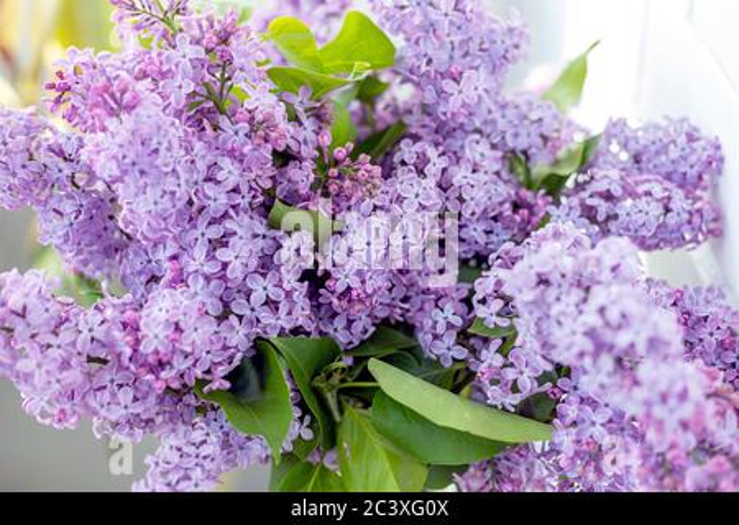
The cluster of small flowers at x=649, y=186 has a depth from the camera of 74.2 cm.
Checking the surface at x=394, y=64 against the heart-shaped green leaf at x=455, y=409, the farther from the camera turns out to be the surface at x=394, y=64.
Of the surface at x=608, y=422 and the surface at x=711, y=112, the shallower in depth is the surface at x=608, y=422.
